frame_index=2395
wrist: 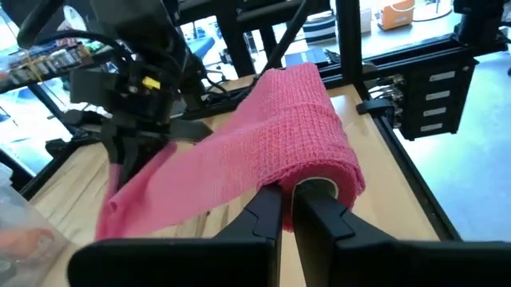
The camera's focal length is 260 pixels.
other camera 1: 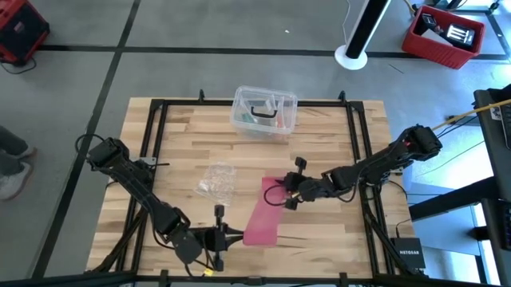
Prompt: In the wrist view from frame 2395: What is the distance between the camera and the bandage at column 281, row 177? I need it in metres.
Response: Approx. 0.094 m

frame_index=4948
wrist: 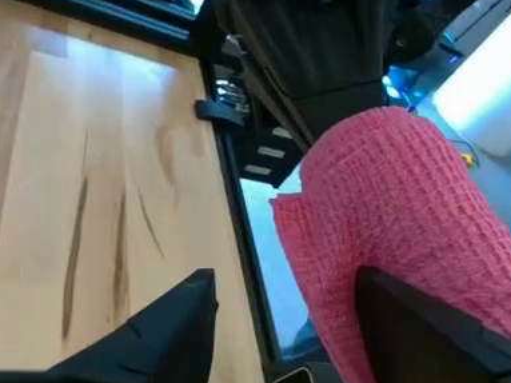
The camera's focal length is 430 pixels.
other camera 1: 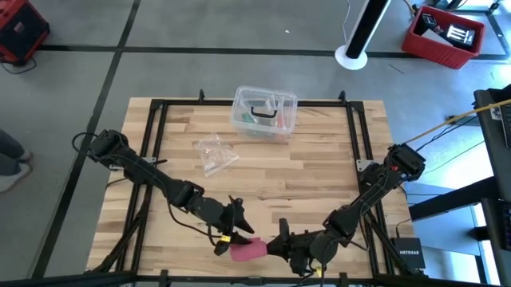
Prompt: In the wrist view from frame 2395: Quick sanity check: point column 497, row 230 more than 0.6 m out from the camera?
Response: Yes

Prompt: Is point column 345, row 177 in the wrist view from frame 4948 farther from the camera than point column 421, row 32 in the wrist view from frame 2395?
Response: No

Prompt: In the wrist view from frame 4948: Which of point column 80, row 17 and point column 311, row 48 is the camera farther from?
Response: Point column 80, row 17

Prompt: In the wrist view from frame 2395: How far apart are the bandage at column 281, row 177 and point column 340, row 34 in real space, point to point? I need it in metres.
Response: Approx. 0.497 m

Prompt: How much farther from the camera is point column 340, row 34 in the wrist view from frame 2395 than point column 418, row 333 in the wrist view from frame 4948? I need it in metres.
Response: 0.432 m

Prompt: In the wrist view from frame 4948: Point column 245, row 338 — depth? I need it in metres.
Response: Approx. 0.320 m

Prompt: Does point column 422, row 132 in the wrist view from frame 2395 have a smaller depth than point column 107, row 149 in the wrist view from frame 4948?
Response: No

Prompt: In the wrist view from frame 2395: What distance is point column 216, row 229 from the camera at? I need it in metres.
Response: Approx. 0.369 m

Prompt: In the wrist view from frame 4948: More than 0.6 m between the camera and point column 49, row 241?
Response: No

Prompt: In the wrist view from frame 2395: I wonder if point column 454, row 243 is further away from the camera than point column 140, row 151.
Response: No

